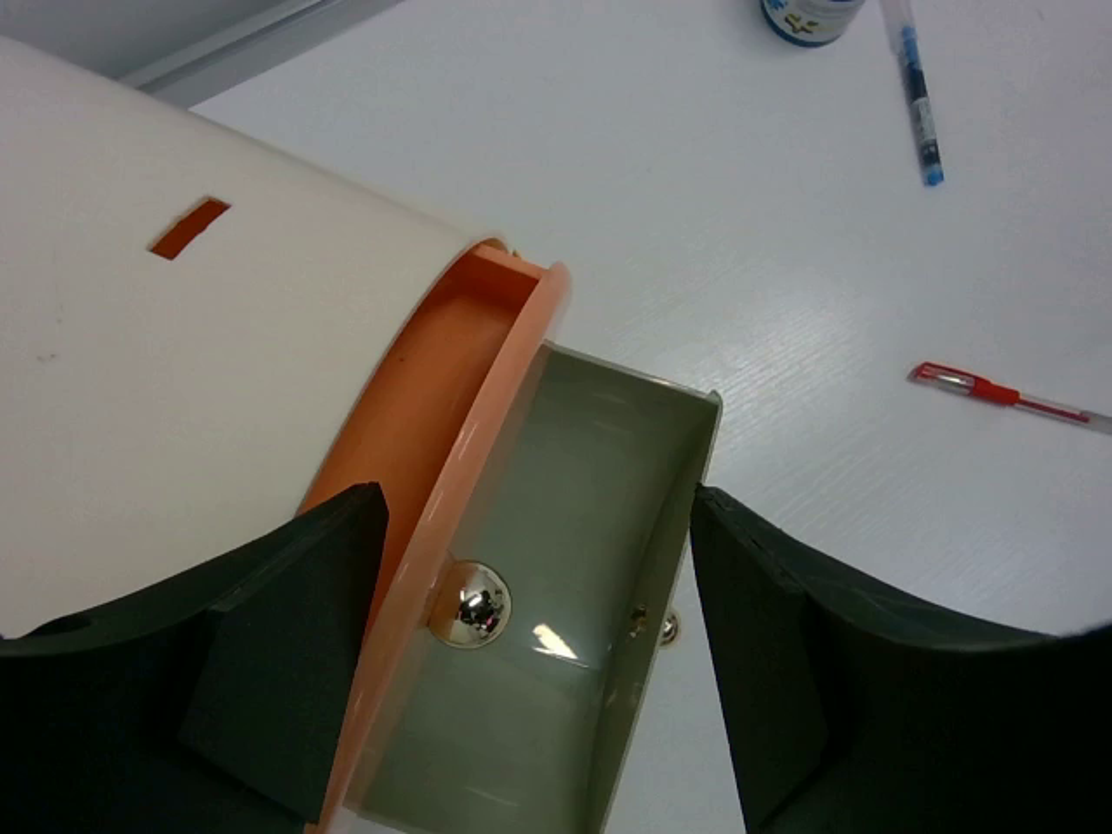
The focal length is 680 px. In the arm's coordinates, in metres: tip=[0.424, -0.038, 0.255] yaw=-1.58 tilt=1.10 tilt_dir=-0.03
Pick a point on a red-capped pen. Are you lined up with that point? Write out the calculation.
Red-capped pen: at (956, 381)
Where the gripper would land if it went straight down: (534, 548)
Gap right in the picture ≈ 0.262 m
Gap up in the picture ≈ 0.098 m
Picture right, in the arm's axes = (cos(yaw), sin(yaw)) = (cos(-1.58), sin(-1.58)) = (-0.009, -1.000)
Picture up, in the arm's axes = (-sin(yaw), cos(yaw)) = (1.000, -0.009)
Move = gap right * picture right + gap up * picture up = 0.262 * (-0.009, -1.000) + 0.098 * (1.000, -0.009) = (0.096, -0.263) m
Goal = tip + move = (0.424, -0.038) + (0.096, -0.263) = (0.520, -0.301) m
Length of the move = sqrt(0.096^2 + (-0.263)^2) = 0.280 m
Lined up (within 0.02 m)? 0.280 >= 0.02, so no
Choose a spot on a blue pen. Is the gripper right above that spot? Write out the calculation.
Blue pen: at (921, 112)
Where the gripper would land if it went straight down: (534, 548)
Gap right in the picture ≈ 0.258 m
Gap up in the picture ≈ 0.280 m
Picture right, in the arm's axes = (cos(yaw), sin(yaw)) = (cos(-1.58), sin(-1.58)) = (-0.009, -1.000)
Picture up, in the arm's axes = (-sin(yaw), cos(yaw)) = (1.000, -0.009)
Move = gap right * picture right + gap up * picture up = 0.258 * (-0.009, -1.000) + 0.280 * (1.000, -0.009) = (0.278, -0.261) m
Goal = tip + move = (0.424, -0.038) + (0.278, -0.261) = (0.702, -0.299) m
Length of the move = sqrt(0.278^2 + (-0.261)^2) = 0.381 m
Lined up (within 0.02 m)? 0.381 >= 0.02, so no
